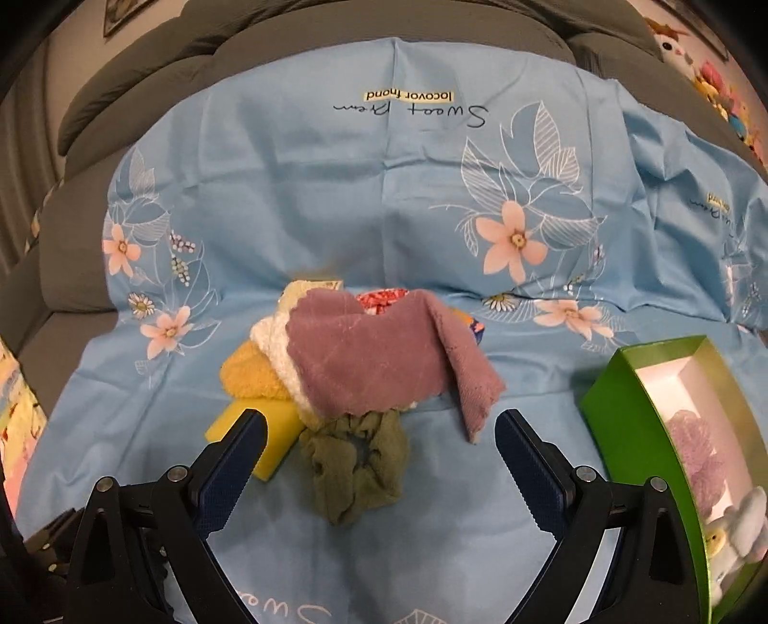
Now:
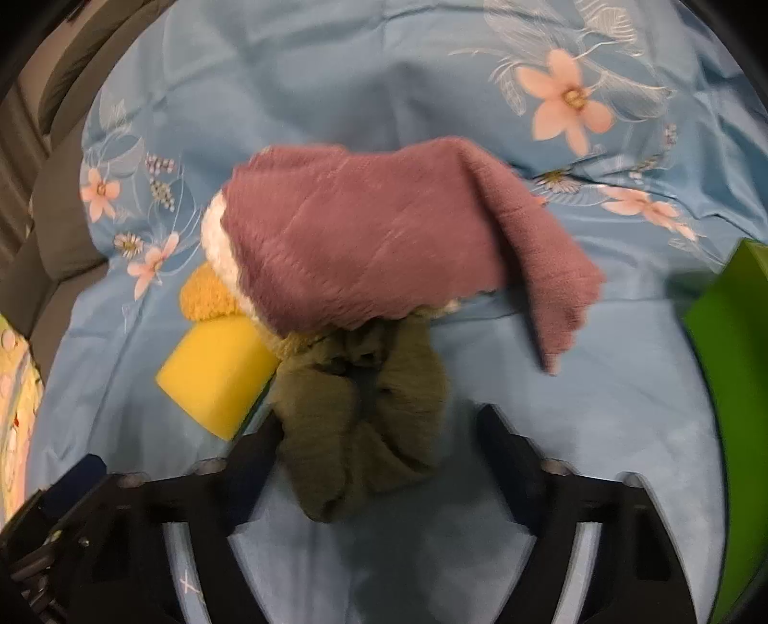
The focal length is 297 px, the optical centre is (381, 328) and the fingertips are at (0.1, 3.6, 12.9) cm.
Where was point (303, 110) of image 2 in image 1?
[314, 235]
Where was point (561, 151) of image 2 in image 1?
[504, 280]
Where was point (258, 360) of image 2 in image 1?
[291, 430]
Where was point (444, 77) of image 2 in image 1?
[423, 226]
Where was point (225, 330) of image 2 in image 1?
[267, 408]
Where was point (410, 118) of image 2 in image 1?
[393, 255]
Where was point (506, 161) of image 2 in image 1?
[461, 289]
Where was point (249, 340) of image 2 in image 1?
[286, 417]
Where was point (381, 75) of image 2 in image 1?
[377, 220]
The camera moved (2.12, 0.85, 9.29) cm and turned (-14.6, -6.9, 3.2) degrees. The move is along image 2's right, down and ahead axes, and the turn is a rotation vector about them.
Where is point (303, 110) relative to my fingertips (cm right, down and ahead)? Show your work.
Match in image 1: (314, 235)
Lens distortion: too large to triangulate
Depth by eye ≈ 20.4 cm
Right of the camera ≈ -7.0 cm
Down from the camera ≈ -19.4 cm
From the fingertips = (right, down, depth) - fingertips = (-7.0, -19.4, 20.4) - (0.1, 3.6, 12.9) = (-7.1, -23.0, 7.5) cm
Between the fingers? no
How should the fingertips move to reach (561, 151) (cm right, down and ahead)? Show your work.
Match in image 1: (504, 280)
Lens distortion: too large to triangulate
Depth by eye ≈ 18.2 cm
Right of the camera ≈ 15.1 cm
Down from the camera ≈ -14.8 cm
From the fingertips = (right, down, depth) - fingertips = (15.1, -14.8, 18.2) - (0.1, 3.6, 12.9) = (15.0, -18.4, 5.3) cm
Between the fingers? no
